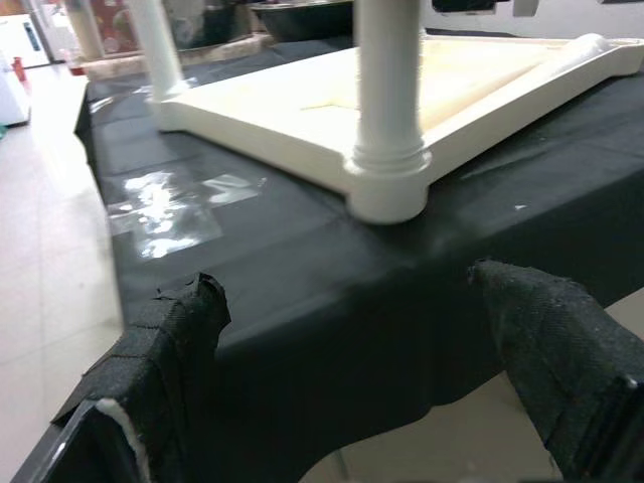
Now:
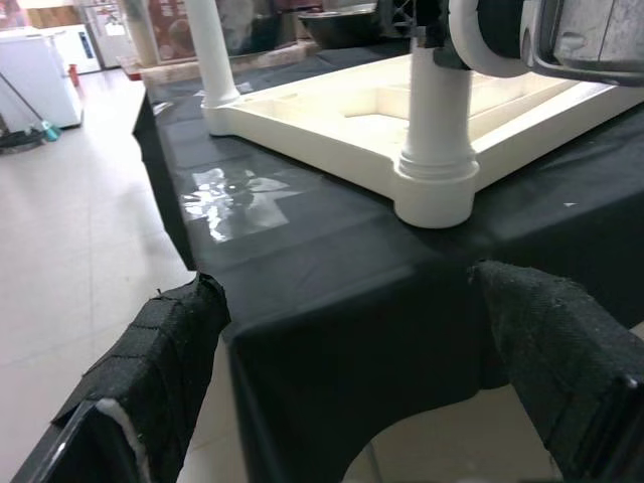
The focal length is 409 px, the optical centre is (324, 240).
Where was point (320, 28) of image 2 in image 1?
[274, 20]
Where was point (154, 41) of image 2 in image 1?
[97, 33]
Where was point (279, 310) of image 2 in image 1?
hidden
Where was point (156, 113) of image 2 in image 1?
[93, 111]
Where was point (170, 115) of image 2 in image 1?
[108, 113]
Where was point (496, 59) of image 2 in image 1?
moved
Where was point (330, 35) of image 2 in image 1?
[285, 28]
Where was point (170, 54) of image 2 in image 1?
[116, 47]
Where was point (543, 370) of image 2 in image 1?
on the gripper
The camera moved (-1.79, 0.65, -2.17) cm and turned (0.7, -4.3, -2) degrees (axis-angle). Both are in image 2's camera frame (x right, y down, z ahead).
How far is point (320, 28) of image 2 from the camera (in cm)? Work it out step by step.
In image 1: (274, 20)
Lens distortion: small
Corrected for the turn = (274, 20) rotated by (-0.7, 4.3, 2) degrees = (313, 27)
Shift in x = 313 − 320 = -7 px, too small to triangulate
Estimated depth ≈ 102.1 cm
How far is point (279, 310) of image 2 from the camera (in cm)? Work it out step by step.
In image 1: hidden, so can't triangulate
Estimated depth ≈ 20.0 cm
